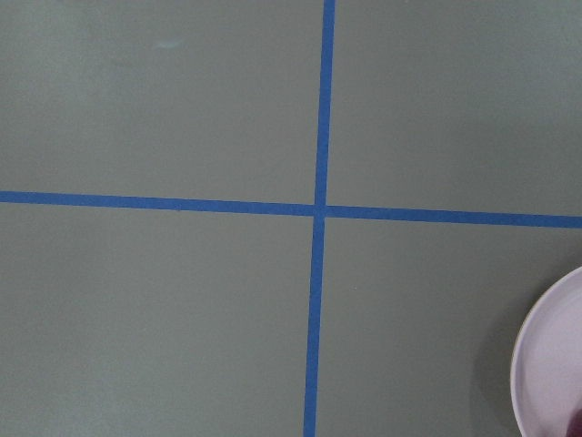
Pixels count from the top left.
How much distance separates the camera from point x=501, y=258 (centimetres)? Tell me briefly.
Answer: Depth: 35.3 centimetres.
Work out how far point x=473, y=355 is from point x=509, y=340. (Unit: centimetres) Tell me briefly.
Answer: Looks like 3.3 centimetres.
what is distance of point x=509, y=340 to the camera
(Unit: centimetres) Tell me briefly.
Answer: Somewhere near 35.0 centimetres.
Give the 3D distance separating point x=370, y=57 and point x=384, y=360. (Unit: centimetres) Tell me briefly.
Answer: The distance is about 25.8 centimetres.
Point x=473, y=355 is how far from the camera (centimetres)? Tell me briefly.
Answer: About 35.1 centimetres.
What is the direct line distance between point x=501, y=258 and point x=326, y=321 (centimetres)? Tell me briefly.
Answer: The distance is about 15.6 centimetres.
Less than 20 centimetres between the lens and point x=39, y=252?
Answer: No.
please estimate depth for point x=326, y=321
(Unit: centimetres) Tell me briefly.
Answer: Depth: 35.8 centimetres.
